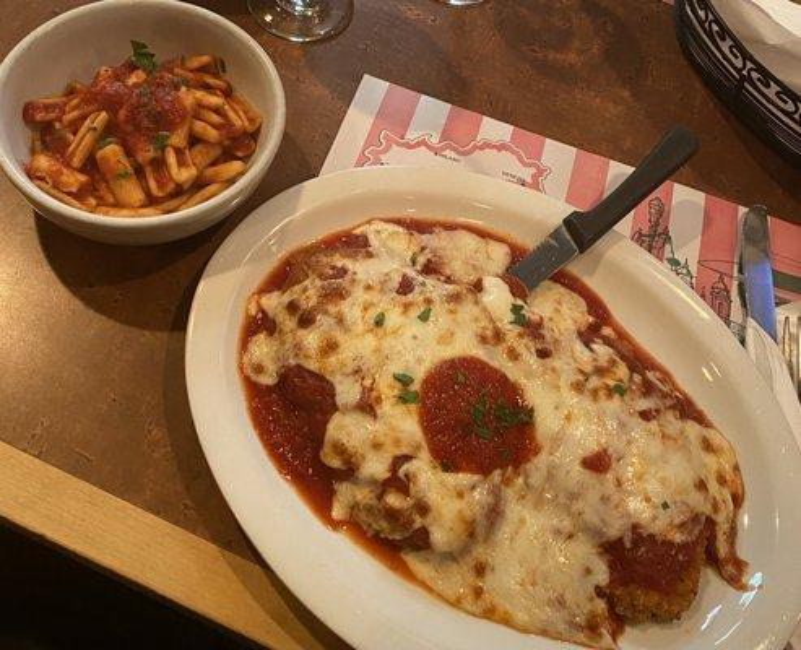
Question: I want to know how far the pasta in tomato sauce is from the camera. I need it in cm.
Answer: 65.2 centimeters.

Question: distance camera the table knife at (606, 210)
I need it in cm.
Answer: 71.2 centimeters.

Question: Given 39 centimeters, is the surface at (584, 99) nearer the camera than that? True or false?
Answer: False.

Question: Quick one: the surface at (475, 5) or the surface at (350, 553), which is farther out from the camera?
Answer: The surface at (475, 5).

Question: If I'm looking through this camera, how far away is the surface at (171, 23)? I need it in cm.
Answer: 69.0 centimeters.

